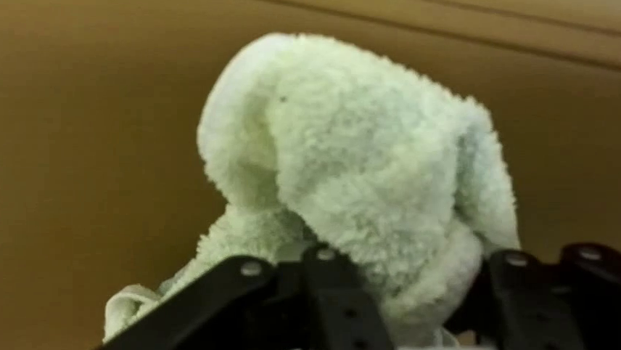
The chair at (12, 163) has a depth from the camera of 217 mm.
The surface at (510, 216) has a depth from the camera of 143 mm.
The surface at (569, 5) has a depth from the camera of 132 mm.
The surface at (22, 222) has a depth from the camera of 246 mm.
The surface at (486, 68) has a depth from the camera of 136 mm.
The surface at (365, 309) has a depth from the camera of 100 mm.
